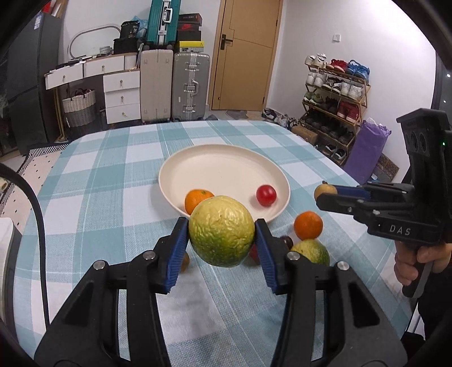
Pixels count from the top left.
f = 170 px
- Would the red tomato @ (265, 194) go between two walls 2 centimeters apart?
- nope
- Between the cream plate and the red tomato @ (265, 194), which is at greater depth?
- the cream plate
- Using depth, how far is the red tomato @ (265, 194) from the cream plate @ (233, 171)?
- roughly 10.7 centimeters
